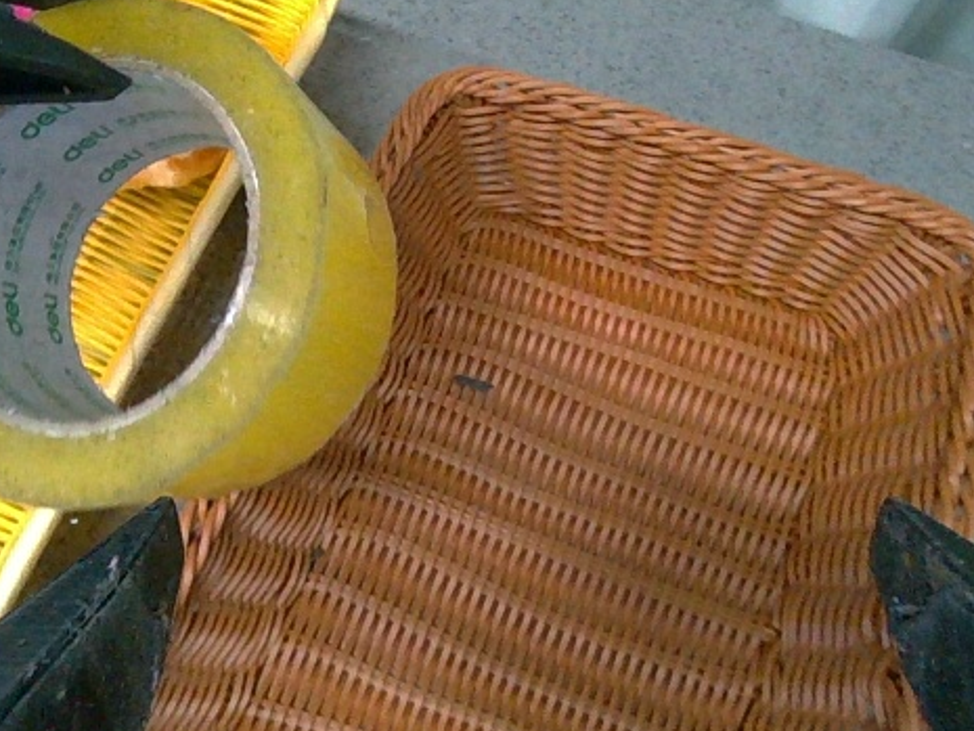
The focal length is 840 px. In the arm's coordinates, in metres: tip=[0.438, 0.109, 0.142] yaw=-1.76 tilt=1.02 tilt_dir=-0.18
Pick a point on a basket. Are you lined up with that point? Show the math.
Basket: pixel (560, 589)
Where the gripper would land if lowered vertically: (472, 695)
Error right in the picture ≈ 0.034 m
Error up in the picture ≈ 0.037 m
Picture right, in the arm's axes = (cos(yaw), sin(yaw)) = (cos(-1.76), sin(-1.76)) = (-0.188, -0.982)
Picture up, in the arm's axes = (-sin(yaw), cos(yaw)) = (0.982, -0.188)
Move = error right × picture right + error up × picture up = 0.034 × (-0.188, -0.982) + 0.037 × (0.982, -0.188) = (0.030, -0.040) m
Target = tip + move = (0.438, 0.109) + (0.030, -0.040) = (0.468, 0.069) m
Length of the move = √(0.030² + (-0.040)²) = 0.050 m
Lined up (within 0.02 m)? 0.050 ≥ 0.02, so no
